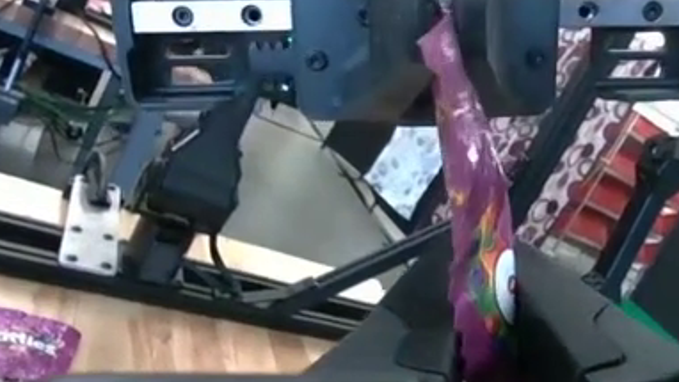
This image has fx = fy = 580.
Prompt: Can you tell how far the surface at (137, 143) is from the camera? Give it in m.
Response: About 1.632 m from the camera.

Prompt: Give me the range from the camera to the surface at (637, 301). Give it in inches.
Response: Its depth is about 84.1 in.

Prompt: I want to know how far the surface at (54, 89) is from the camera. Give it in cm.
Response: I'd say 259.2 cm.

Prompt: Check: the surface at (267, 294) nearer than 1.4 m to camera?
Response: yes

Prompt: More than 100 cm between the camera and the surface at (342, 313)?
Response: no

